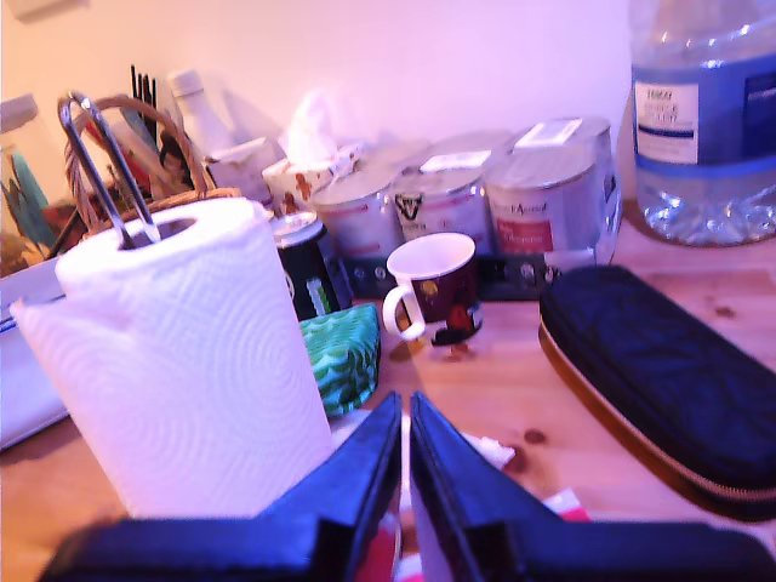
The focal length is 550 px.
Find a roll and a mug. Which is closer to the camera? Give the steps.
Roll: at (171, 351), depth ≈ 21.5 cm
Mug: at (432, 267), depth ≈ 49.6 cm
Comparison: 21.5 < 49.6
Answer: roll
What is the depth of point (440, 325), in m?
0.49
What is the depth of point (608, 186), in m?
0.54
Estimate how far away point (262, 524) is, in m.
0.06
